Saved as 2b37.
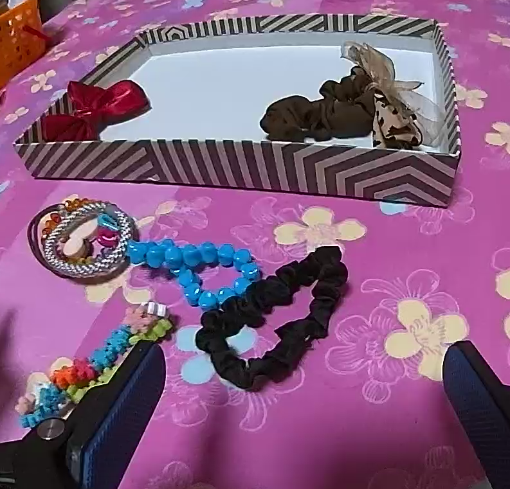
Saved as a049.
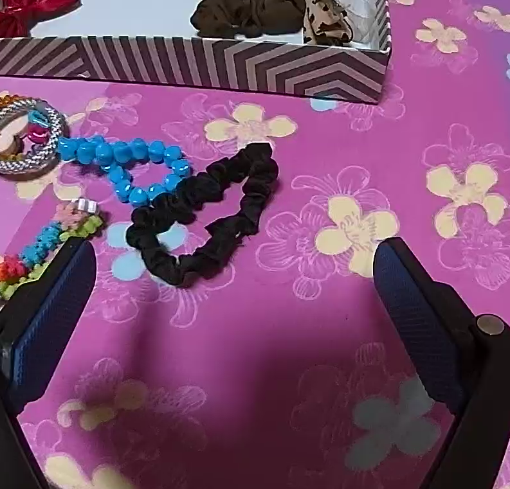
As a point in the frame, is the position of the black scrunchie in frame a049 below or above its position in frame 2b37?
above
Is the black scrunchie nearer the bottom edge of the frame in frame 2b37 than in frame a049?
yes
